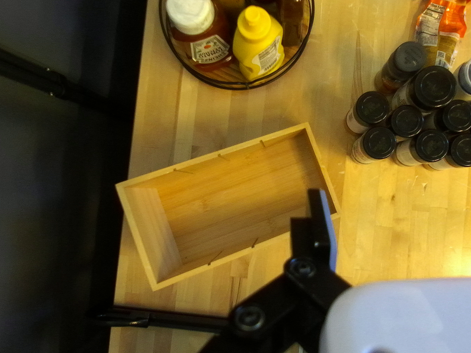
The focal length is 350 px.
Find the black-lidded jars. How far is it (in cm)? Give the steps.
Location: (433, 87)
Opposite edges: (411, 78), (437, 108)
Size in the image = sqrt((437 - 411)^2 + (108 - 78)^2) = 40 px
Real size: about 5.1 cm
Distance from the camera = focal length * real size / size in the image = 350 * 5.1 / 40 = 44.6 cm
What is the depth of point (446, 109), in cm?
46.3
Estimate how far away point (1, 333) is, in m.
0.532
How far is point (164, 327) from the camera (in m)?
0.561
